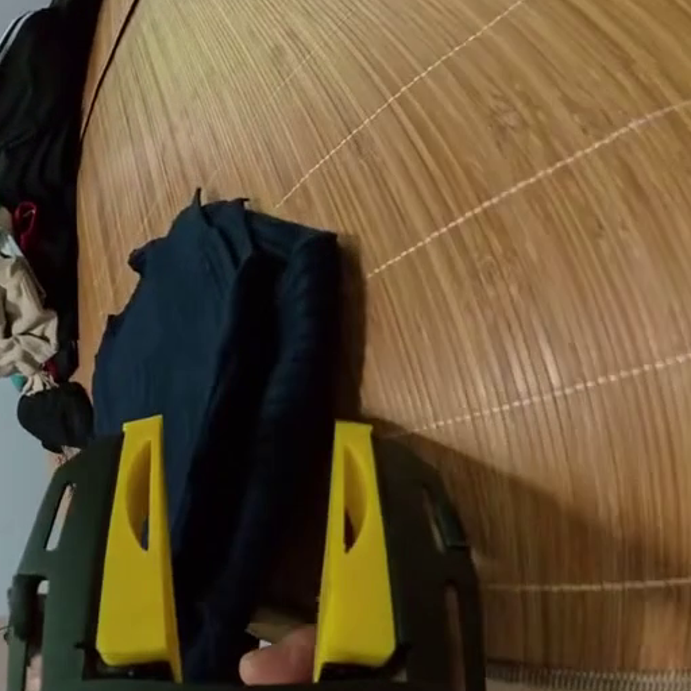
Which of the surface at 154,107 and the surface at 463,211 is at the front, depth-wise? The surface at 463,211
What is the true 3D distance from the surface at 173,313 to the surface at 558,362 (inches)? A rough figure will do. Approximately 10 inches
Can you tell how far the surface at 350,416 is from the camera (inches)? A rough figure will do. Approximately 8 inches
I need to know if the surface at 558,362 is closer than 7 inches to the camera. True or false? True
